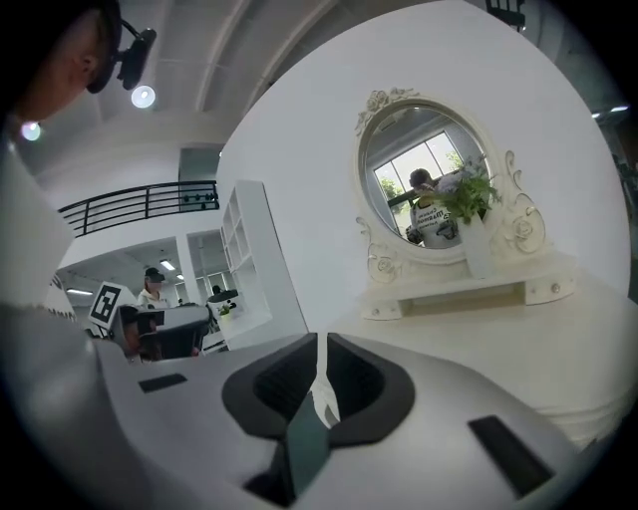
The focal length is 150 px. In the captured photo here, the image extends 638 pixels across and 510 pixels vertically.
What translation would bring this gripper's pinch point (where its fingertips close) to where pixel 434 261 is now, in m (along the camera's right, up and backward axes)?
(0.395, 0.040, -0.342)

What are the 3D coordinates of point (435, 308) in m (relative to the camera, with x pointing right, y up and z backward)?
(0.402, -0.179, -0.444)

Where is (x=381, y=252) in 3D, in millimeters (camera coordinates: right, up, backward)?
(247, 21, -595)

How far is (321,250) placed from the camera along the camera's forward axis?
2.954 feet

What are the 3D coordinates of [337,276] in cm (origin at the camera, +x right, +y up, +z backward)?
(9.3, -10.8, -85.2)

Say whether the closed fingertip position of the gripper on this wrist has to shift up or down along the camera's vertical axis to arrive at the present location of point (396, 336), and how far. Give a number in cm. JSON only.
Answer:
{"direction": "down", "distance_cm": 18.8}

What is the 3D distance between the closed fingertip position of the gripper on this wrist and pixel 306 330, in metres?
1.27

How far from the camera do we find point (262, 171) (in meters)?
1.22

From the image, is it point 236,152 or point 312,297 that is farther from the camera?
point 236,152

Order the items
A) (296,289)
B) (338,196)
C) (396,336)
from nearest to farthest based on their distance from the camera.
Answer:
(396,336) → (338,196) → (296,289)

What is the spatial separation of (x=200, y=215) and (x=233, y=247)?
2073mm

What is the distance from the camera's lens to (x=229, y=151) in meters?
1.90

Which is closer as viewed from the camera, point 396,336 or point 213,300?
point 396,336

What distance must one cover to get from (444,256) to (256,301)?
1766 mm

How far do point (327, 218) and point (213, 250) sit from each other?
4.04 m

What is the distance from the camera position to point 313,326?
1157 mm

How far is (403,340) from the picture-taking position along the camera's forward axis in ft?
1.22

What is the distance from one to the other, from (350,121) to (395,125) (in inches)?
8.85

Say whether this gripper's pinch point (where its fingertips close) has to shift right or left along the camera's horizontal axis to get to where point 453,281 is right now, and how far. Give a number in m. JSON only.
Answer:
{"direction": "right", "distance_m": 0.437}

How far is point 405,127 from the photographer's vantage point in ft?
1.40

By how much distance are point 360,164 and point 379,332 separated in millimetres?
656

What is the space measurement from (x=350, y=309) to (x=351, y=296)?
0.09 meters

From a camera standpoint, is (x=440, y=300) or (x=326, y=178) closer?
(x=440, y=300)

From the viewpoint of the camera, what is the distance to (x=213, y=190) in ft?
9.71

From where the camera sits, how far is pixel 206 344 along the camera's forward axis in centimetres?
121.6

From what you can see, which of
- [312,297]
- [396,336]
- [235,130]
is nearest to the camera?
[396,336]

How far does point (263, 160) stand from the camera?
117.7cm
